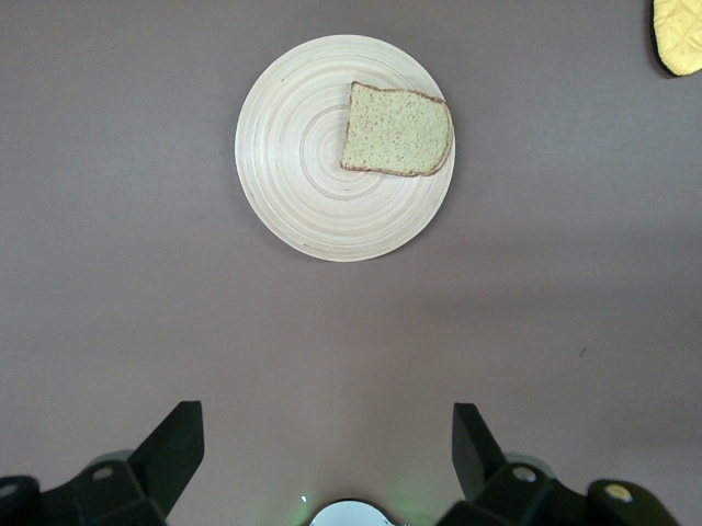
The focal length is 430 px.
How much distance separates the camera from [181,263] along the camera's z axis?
0.65 meters

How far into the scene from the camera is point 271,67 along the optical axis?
22.23 inches

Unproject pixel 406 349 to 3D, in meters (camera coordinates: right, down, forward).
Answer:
(0.081, 0.128, 0.668)

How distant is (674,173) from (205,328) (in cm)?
73.5

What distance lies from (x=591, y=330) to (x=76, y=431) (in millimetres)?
854

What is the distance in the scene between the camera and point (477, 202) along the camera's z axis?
62.8 cm

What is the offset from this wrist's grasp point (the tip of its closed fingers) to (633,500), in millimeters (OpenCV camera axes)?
(72, -10, -71)

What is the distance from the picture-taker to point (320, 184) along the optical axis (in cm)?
61.8

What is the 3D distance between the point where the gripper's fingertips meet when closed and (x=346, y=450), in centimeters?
58.9

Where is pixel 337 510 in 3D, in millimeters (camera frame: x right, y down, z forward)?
(-29, 406, 706)

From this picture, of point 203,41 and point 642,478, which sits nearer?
point 203,41

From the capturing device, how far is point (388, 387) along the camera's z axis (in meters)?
0.68

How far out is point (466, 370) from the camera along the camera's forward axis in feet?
2.21

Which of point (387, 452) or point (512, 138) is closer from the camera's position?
point (512, 138)

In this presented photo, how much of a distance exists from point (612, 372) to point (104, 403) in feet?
2.70

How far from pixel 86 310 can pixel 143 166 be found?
0.25 metres

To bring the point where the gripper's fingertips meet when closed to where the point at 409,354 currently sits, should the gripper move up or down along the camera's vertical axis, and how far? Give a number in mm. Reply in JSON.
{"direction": "down", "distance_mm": 75}

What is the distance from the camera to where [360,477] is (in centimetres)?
70.9

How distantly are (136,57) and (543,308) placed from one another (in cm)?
70.3

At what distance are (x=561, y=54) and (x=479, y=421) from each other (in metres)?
0.62

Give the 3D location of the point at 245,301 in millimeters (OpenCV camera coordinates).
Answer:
(-170, 53, 660)

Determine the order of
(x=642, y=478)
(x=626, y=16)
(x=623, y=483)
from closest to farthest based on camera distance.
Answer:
1. (x=623, y=483)
2. (x=626, y=16)
3. (x=642, y=478)

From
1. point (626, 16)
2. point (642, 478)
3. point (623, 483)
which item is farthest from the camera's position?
point (642, 478)

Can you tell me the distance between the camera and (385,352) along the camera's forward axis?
0.67 meters

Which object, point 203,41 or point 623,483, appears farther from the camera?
point 203,41

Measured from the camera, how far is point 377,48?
55.8cm

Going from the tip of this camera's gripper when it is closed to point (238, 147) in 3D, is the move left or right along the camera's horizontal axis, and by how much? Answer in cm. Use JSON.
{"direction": "left", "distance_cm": 14.9}
